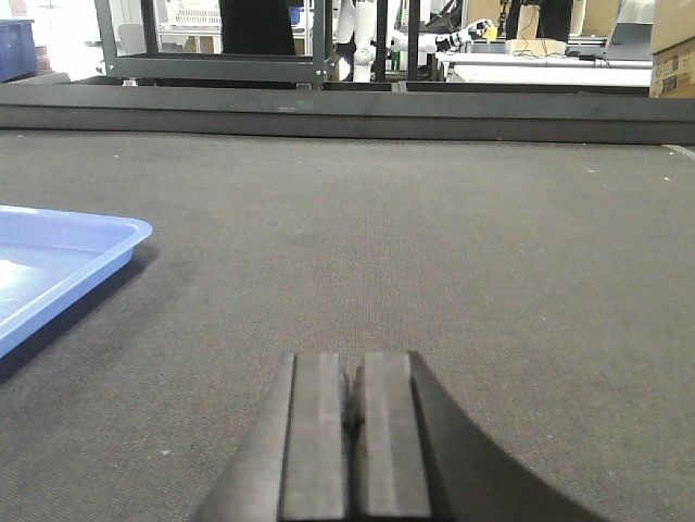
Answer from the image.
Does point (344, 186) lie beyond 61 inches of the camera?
No
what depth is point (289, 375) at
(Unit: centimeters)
About 10.2 centimeters from the camera.
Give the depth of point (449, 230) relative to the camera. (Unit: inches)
23.1 inches.
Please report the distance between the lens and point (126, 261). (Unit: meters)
Looks like 0.484 meters.
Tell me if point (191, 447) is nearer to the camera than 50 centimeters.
Yes
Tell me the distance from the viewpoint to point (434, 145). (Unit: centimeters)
93.3 centimeters.
